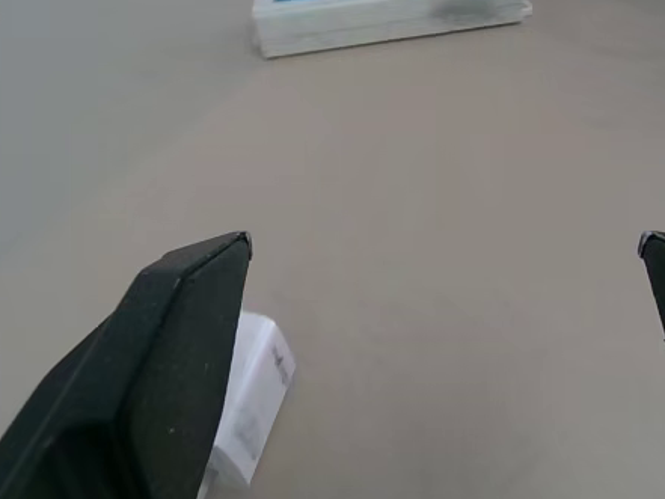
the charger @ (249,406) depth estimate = 18.8 cm.
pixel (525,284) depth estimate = 23.1 cm.
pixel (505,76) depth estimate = 32.5 cm.
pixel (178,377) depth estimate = 7.4 cm.
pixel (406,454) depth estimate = 19.7 cm.
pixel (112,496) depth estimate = 6.6 cm.
